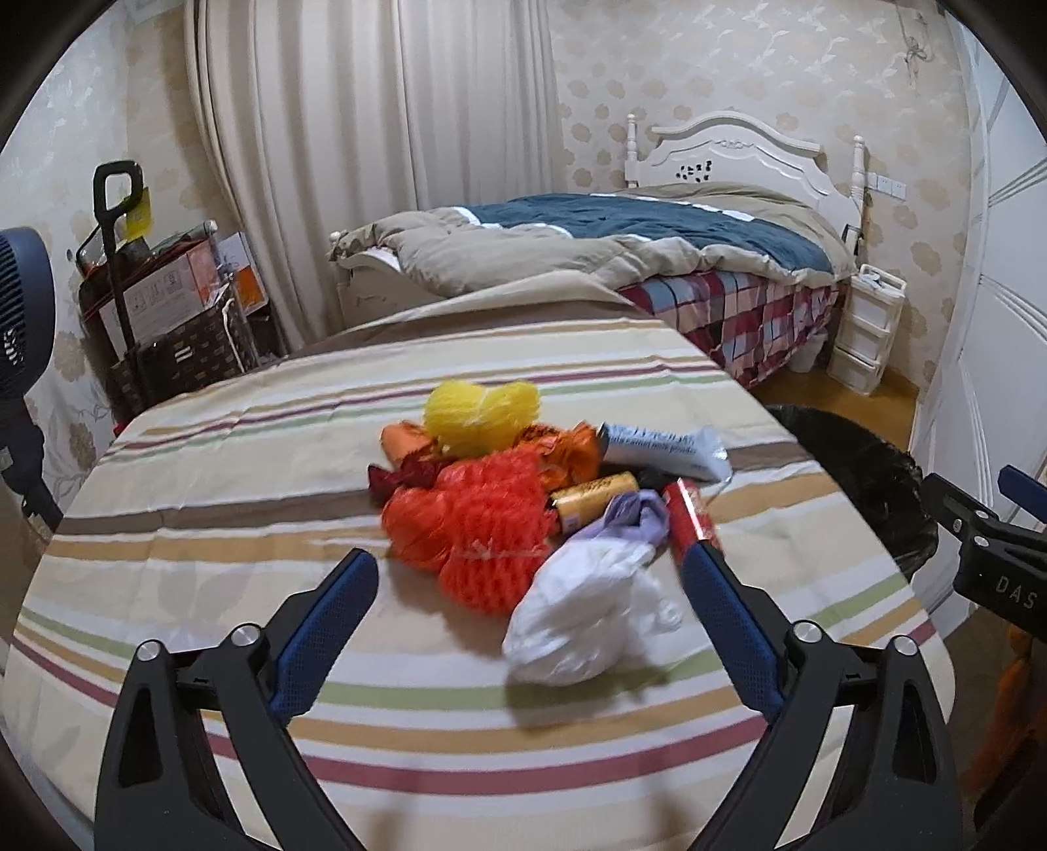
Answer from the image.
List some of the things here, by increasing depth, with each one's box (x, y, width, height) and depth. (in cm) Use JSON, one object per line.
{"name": "white plastic bag", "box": [503, 539, 179, 146], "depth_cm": 13.7}
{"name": "red battery", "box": [663, 478, 59, 87], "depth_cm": 19.6}
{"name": "purple cloth", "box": [572, 490, 97, 58], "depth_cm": 20.4}
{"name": "gold battery", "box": [550, 473, 89, 62], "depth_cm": 21.1}
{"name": "orange wrapper", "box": [516, 422, 85, 72], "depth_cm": 23.4}
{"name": "crumpled toothpaste tube", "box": [597, 424, 135, 58], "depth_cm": 23.8}
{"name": "white plastic drawer unit", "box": [828, 348, 57, 48], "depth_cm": 137.8}
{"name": "white bed", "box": [336, 111, 530, 216], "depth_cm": 159.4}

